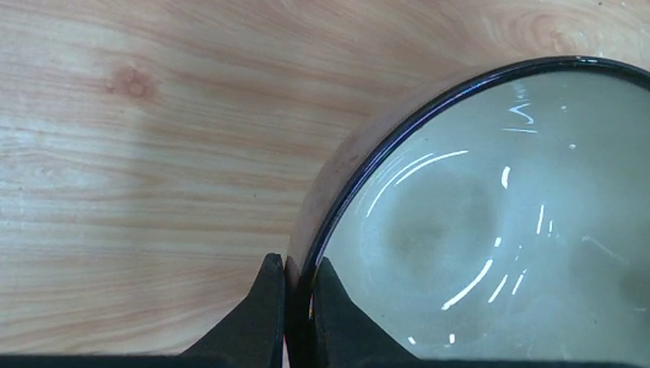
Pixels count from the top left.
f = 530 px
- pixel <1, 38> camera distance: 17.3 cm
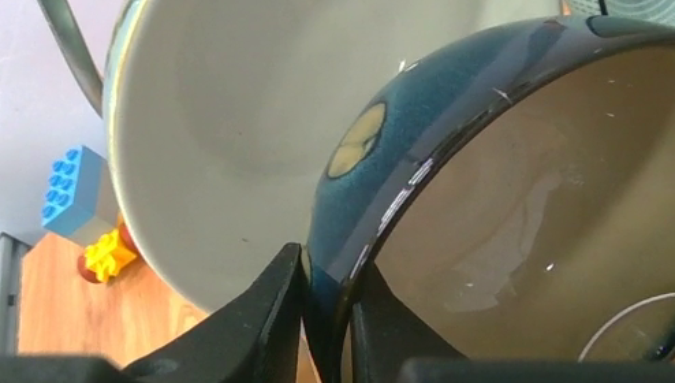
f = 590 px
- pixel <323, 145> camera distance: 23.5 cm
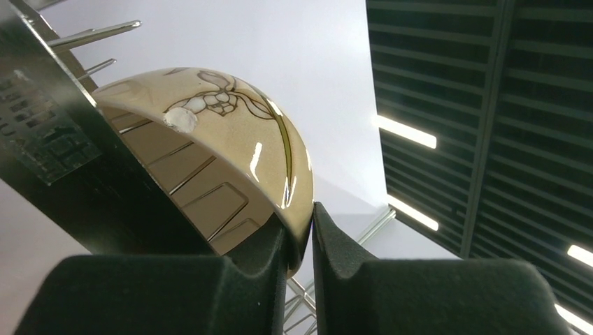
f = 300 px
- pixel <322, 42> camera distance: 65.5 cm
